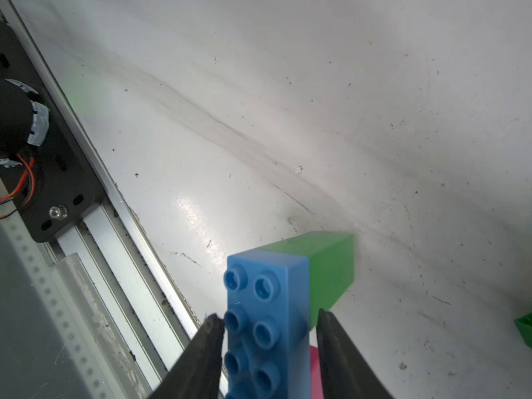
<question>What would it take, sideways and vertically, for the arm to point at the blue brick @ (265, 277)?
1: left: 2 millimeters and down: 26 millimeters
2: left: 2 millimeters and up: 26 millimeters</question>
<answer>2</answer>
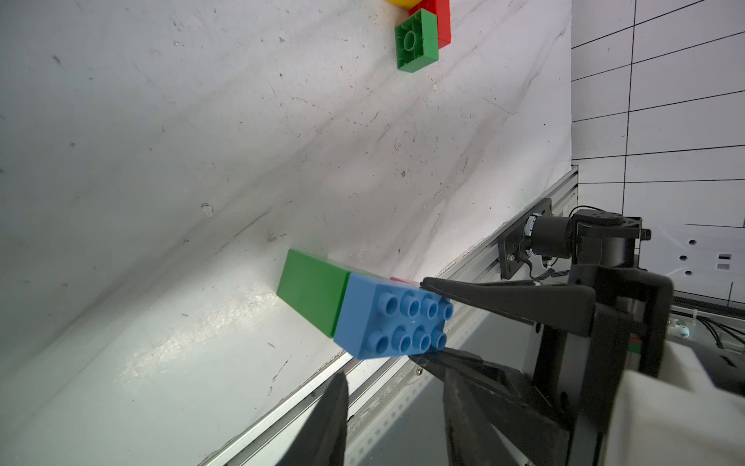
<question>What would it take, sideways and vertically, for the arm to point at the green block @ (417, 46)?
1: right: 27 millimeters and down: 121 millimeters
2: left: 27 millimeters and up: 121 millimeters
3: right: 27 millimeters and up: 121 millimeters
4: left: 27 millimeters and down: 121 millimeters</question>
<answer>3</answer>
